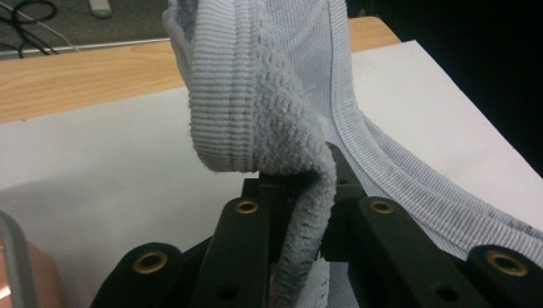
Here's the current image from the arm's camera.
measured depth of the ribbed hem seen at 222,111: 7.3 centimetres
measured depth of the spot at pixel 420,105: 43.2 centimetres
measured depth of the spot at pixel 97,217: 23.4 centimetres
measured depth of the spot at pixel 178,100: 31.2 centimetres
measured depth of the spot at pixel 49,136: 25.4 centimetres
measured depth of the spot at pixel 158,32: 117.8 centimetres
